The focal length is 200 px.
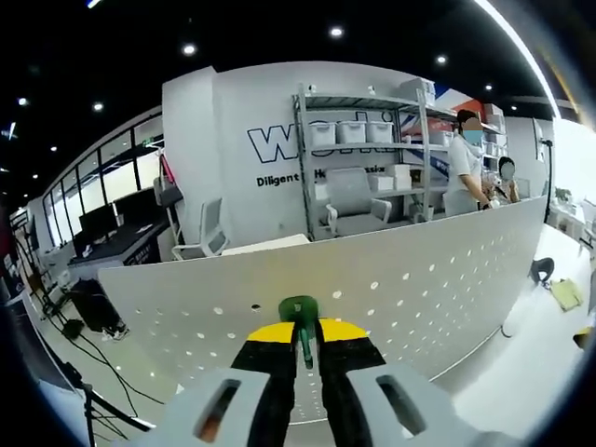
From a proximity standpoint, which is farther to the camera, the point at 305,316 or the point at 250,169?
the point at 250,169

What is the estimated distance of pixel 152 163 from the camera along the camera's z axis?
237.0 centimetres

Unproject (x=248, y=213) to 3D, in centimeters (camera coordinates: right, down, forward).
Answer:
(-71.9, -18.8, 250.6)

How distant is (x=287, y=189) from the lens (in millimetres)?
2486

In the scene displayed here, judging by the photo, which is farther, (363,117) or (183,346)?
(363,117)

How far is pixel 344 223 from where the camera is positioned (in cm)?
197.2

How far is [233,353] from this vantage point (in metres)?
0.129

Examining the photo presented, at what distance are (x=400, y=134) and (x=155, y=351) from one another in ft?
10.299

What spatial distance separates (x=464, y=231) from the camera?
0.119 meters

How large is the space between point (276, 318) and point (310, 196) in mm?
1969

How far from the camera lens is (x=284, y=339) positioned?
0.085 m

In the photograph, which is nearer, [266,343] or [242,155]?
[266,343]

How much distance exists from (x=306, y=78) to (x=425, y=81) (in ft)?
5.292

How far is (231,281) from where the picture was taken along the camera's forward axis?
10.5 centimetres

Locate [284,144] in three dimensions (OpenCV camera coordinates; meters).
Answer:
(-0.233, -1.039, 2.300)

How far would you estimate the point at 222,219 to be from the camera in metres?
2.278

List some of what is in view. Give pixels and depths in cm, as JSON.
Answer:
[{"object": "green hook", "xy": [299, 312], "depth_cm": 11.5}, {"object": "white perforated mounting plate", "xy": [419, 289], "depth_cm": 13.0}, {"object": "person", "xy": [463, 158], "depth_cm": 105.5}]

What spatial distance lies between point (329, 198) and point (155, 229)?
1944 millimetres
